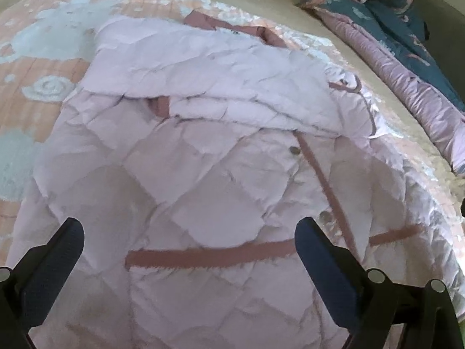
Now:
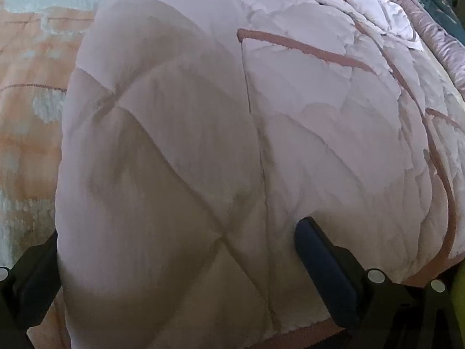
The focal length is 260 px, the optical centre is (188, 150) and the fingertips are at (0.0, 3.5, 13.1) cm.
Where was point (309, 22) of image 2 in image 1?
[220, 200]
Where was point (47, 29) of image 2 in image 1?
out of view
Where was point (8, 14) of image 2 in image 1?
out of view
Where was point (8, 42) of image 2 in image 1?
out of view
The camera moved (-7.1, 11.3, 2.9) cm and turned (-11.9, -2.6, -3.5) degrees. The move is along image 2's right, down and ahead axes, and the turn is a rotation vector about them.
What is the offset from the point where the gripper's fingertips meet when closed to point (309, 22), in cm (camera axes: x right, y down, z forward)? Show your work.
In image 1: (220, 200)
Lens distortion: too large to triangulate
Depth by eye: about 19.7 cm
Right of the camera: about 11.0 cm
Down from the camera: about -11.6 cm
From the fingertips = (right, down, depth) - fingertips = (11.0, -11.6, 19.7) - (0.0, 3.5, 13.1) = (11.0, -15.1, 6.6) cm
Would closing now pinch that exact spot? no
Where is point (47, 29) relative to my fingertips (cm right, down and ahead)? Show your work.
In image 1: out of view, so can't triangulate
Depth by eye: about 16.1 cm
Right of the camera: about -10.7 cm
Down from the camera: about -9.2 cm
From the fingertips = (right, down, depth) - fingertips = (-10.7, -9.2, 16.1) - (0.0, 3.5, 13.1) = (-10.7, -12.7, 3.0) cm
Would closing now pinch that exact spot? no
